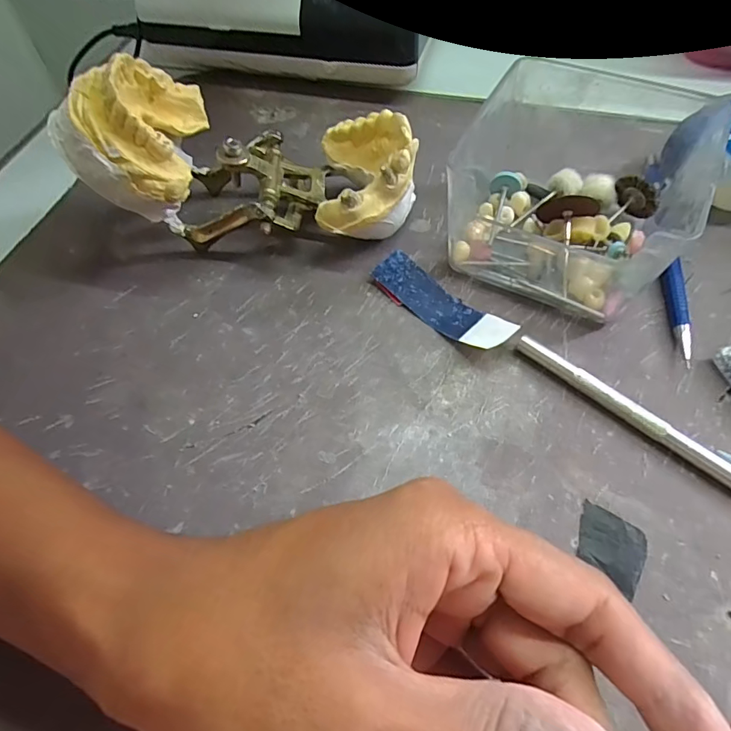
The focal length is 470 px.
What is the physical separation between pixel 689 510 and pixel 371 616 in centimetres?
13.7

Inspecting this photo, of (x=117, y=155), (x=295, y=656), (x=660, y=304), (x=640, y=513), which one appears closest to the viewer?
(x=295, y=656)

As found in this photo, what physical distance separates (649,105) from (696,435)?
150 mm

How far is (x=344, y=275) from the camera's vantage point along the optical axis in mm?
240

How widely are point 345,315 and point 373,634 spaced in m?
0.15

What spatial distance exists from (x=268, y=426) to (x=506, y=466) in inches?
3.90

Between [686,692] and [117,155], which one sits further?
[117,155]

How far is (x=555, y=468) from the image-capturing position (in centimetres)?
18.4

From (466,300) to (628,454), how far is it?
0.317 feet

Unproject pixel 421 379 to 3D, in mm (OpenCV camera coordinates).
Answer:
(25, 6, 207)

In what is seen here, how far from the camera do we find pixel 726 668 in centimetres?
14.9

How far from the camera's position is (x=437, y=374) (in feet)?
0.68

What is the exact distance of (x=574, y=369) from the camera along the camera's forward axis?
0.20 metres

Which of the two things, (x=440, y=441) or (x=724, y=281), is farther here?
(x=724, y=281)

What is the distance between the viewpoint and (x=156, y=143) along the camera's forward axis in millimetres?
193

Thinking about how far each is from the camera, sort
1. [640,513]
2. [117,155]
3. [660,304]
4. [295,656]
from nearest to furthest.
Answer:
[295,656]
[640,513]
[117,155]
[660,304]

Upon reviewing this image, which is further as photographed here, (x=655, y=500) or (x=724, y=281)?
(x=724, y=281)

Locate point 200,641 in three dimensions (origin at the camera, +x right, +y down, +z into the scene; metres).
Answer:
(-0.036, 0.060, 0.102)

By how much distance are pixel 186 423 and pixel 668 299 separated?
227mm

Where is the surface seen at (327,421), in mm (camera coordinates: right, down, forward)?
(-16, 24, 198)

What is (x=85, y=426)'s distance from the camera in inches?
7.93

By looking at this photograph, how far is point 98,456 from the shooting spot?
19.5 centimetres

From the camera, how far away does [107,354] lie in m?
0.22
